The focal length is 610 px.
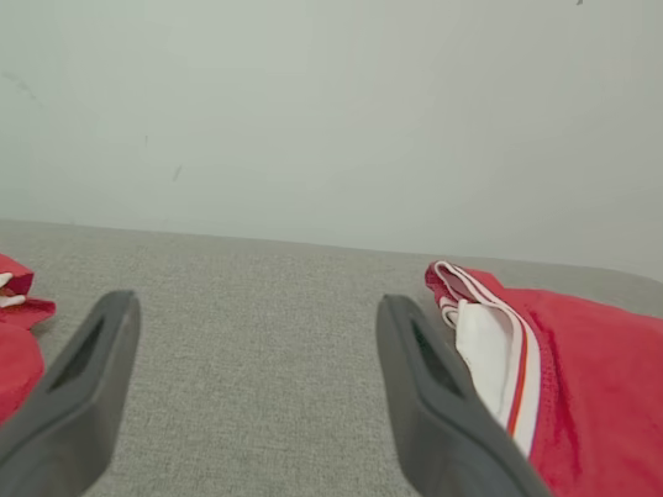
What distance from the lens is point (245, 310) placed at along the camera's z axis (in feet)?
1.181

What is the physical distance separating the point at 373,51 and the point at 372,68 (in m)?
0.016

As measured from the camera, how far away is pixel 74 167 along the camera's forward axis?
0.610 m

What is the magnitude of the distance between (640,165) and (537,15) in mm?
194

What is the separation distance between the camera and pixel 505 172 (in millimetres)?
643

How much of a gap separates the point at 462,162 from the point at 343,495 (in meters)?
0.446

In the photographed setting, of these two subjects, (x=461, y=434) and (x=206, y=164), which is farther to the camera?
(x=206, y=164)

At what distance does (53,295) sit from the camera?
0.346m

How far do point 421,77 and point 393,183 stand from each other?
0.110m

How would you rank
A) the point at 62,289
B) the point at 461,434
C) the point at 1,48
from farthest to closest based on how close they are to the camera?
the point at 1,48 → the point at 62,289 → the point at 461,434

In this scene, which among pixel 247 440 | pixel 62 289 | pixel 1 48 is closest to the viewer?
pixel 247 440

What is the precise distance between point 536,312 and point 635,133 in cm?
38.8

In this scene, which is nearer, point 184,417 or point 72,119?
point 184,417

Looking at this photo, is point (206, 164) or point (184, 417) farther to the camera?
point (206, 164)

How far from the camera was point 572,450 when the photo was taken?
0.268 m

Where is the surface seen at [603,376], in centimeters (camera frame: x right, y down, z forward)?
(12.6, 6.0, 30.2)

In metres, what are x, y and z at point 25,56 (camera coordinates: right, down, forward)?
(-0.298, -0.188, 0.560)

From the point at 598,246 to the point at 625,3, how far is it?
0.817 feet

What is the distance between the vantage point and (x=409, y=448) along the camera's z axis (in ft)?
0.278

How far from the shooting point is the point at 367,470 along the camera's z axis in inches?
10.36

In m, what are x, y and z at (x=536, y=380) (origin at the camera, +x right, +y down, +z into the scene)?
(0.093, 0.060, 0.293)

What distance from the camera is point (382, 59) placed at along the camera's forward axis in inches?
23.03

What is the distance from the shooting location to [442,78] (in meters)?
0.597
